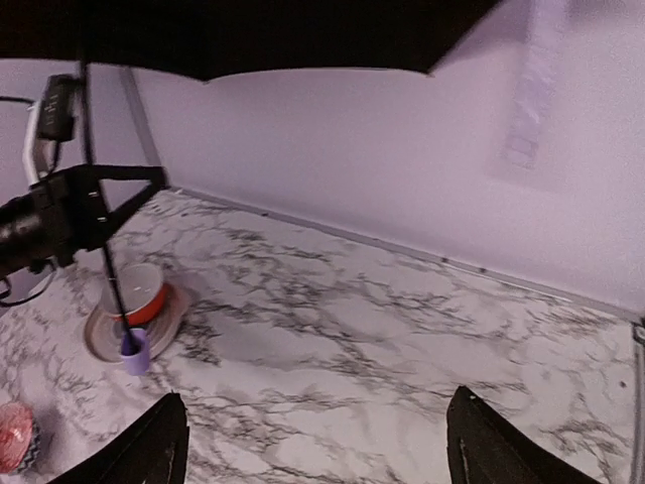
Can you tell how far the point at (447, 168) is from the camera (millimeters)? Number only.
492

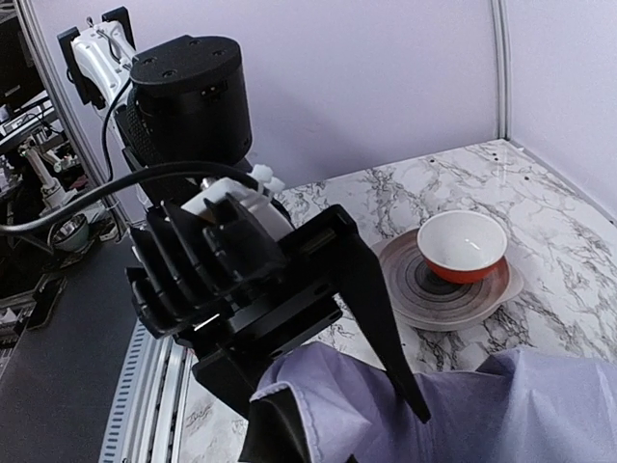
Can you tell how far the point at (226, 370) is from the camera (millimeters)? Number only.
132

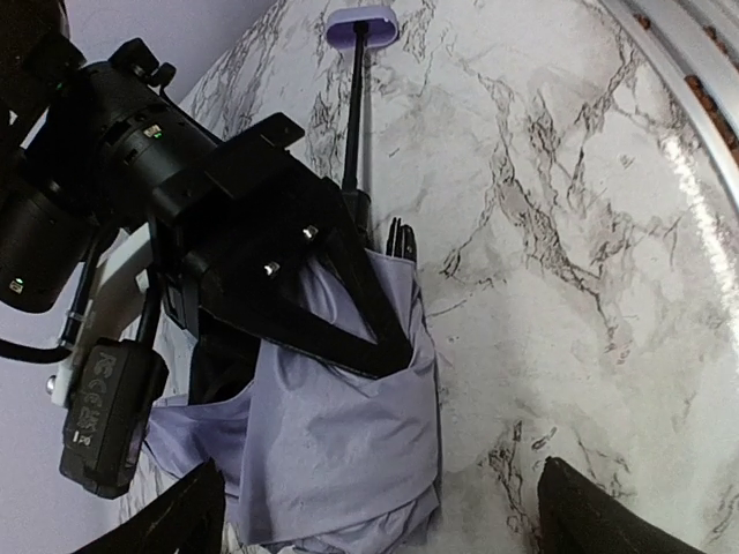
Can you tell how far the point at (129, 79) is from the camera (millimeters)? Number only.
139

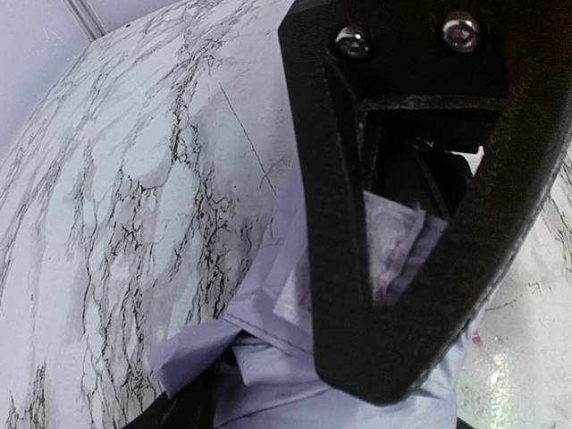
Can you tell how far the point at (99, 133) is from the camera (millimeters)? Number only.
238

